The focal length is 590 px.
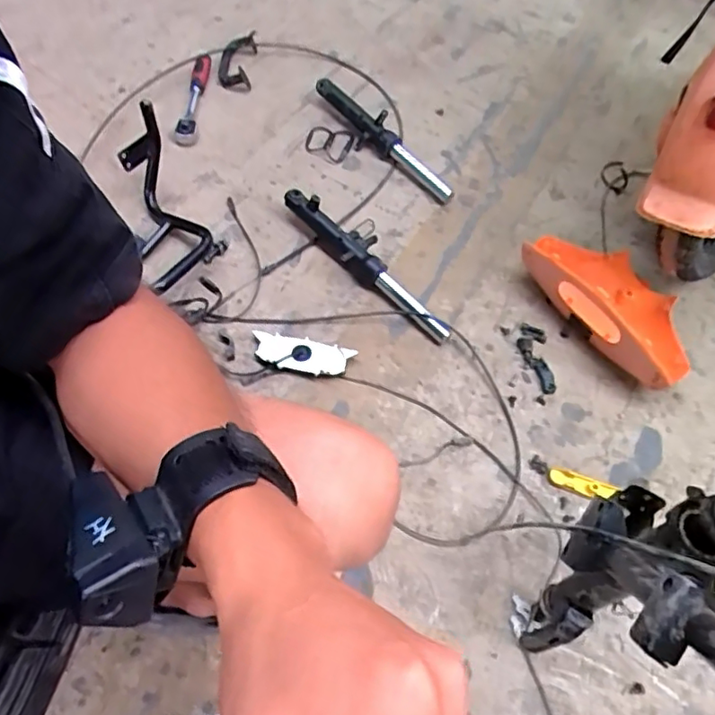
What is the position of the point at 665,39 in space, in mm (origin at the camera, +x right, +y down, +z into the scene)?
(656, -679, 1259)

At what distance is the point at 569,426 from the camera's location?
32.85 inches

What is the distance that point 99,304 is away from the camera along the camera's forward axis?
0.32 m

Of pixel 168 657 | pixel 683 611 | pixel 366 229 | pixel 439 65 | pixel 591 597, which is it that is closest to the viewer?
pixel 683 611

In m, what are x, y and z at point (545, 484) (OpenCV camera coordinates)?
(0.251, 0.169, 0.786)

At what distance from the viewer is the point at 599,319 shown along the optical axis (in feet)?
2.79

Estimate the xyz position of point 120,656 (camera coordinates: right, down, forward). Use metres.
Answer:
(-0.260, 0.329, 0.649)

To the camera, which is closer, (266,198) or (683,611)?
(683,611)

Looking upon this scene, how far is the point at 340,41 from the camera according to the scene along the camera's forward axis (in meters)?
1.08

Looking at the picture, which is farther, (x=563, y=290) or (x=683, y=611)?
(x=563, y=290)

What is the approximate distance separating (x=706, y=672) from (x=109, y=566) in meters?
0.74

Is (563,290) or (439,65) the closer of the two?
(563,290)

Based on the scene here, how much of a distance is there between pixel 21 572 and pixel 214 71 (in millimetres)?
951

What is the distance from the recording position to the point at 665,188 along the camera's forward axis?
0.77 metres

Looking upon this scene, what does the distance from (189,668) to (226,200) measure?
2.190 ft

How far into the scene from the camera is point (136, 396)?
0.974 feet

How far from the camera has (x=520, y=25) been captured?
3.554 ft

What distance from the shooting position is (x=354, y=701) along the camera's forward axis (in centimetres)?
17.4

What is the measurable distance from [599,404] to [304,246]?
50.2 cm

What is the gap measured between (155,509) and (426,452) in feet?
1.89

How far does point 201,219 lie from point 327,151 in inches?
9.75

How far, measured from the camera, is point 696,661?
2.298 feet

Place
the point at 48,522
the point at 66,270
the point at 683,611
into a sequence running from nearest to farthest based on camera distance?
the point at 683,611 < the point at 66,270 < the point at 48,522
